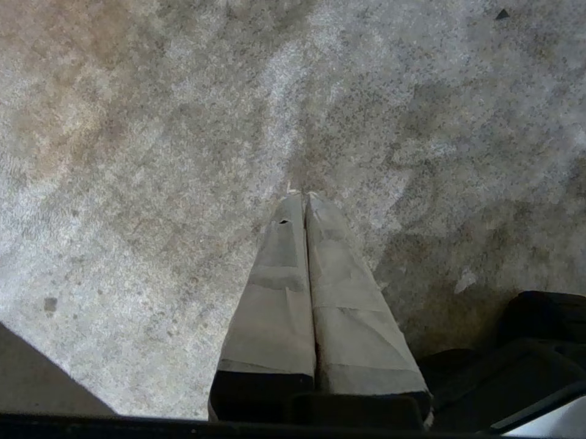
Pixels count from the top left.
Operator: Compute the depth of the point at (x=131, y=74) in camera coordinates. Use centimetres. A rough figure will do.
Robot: Roughly 47 cm.
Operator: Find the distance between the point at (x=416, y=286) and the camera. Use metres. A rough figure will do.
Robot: Roughly 0.54 m.
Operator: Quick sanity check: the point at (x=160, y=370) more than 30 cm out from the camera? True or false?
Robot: True.
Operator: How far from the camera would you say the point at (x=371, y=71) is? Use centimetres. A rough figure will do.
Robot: Roughly 48 cm.
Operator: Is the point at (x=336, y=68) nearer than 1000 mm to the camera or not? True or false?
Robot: True.
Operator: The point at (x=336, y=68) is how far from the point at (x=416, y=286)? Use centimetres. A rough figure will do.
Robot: Roughly 30 cm.
